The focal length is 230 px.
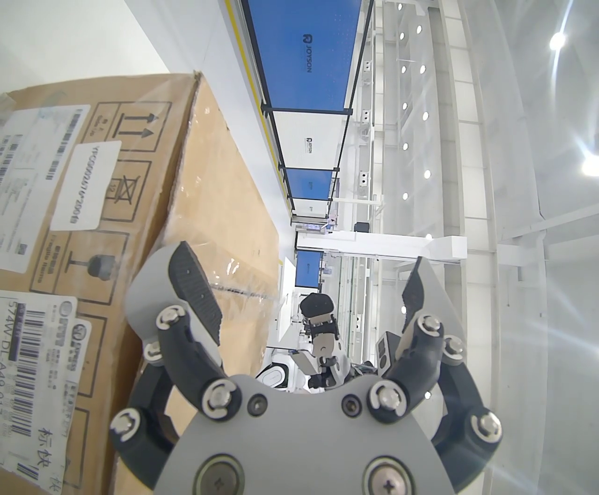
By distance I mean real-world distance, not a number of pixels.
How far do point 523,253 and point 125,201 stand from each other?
5399 mm

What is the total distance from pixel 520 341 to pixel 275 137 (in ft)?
17.565

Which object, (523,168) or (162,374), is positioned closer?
(162,374)

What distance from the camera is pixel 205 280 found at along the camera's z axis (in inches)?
4.20

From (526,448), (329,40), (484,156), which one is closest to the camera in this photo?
(329,40)

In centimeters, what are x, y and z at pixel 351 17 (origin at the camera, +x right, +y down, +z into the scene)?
(37.4, -193.0, 175.2)

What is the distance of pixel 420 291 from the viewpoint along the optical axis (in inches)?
3.85

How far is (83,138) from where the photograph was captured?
11.5 centimetres

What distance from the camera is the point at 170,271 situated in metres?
0.087

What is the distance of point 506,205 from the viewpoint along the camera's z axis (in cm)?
410.7

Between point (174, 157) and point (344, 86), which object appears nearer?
point (174, 157)

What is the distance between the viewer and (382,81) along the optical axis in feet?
20.830

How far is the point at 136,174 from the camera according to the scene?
108 mm

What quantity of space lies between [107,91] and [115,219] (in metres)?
0.086

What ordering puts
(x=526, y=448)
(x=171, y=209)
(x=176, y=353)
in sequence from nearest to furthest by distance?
1. (x=176, y=353)
2. (x=171, y=209)
3. (x=526, y=448)

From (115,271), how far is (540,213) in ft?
17.223

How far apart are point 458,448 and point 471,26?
7.512 meters

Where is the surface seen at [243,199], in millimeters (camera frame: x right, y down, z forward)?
(-60, -46, 213)

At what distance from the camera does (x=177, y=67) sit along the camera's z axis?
1.224 metres

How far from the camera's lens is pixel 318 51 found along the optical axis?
2.067m

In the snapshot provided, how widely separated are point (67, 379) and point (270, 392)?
9.6 cm

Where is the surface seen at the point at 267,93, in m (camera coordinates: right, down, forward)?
(-0.461, -1.840, 2.611)
